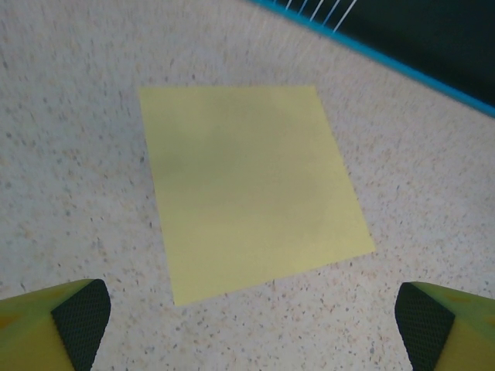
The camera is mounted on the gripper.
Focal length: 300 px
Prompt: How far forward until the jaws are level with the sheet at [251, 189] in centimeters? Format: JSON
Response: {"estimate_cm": 17.8}

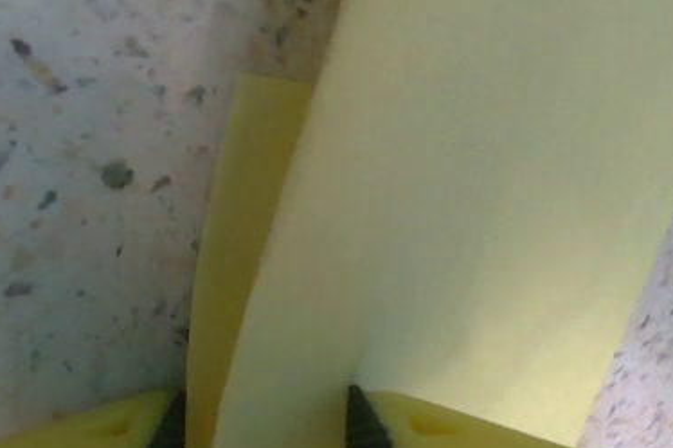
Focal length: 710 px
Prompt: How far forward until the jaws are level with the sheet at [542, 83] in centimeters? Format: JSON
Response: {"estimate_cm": 2.7}

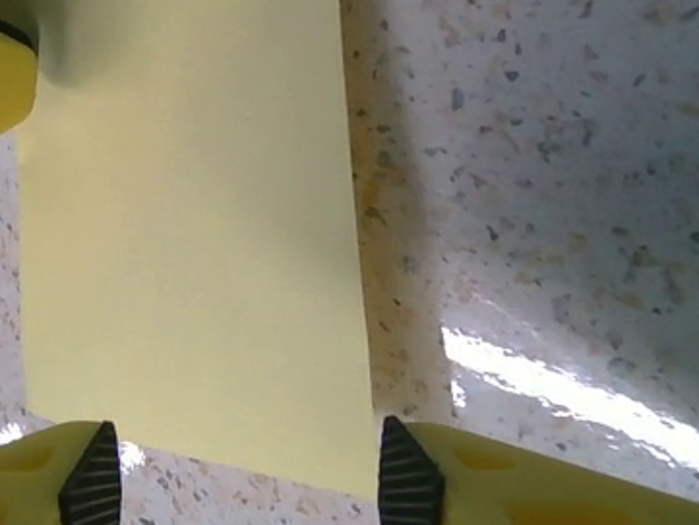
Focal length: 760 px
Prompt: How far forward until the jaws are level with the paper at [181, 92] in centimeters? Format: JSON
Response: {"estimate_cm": 7.1}

